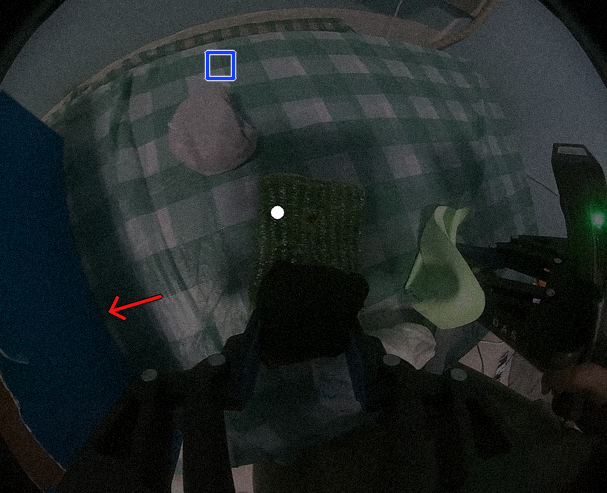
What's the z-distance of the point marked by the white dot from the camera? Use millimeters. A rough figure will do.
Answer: 147 millimeters
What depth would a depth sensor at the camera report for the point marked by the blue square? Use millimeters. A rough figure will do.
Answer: 147 millimeters
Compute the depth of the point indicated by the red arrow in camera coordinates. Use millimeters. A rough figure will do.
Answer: 128 millimeters
